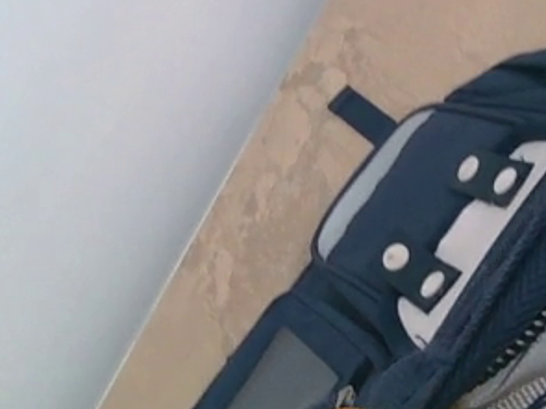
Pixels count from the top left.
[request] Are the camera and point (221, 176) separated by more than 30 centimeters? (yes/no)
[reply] Yes
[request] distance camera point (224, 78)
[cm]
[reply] 66.6
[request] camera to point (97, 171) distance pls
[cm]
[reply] 60.6
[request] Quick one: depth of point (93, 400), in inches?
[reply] 25.7
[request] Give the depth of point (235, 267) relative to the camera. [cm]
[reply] 56.9
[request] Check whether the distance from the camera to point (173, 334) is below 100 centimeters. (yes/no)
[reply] Yes
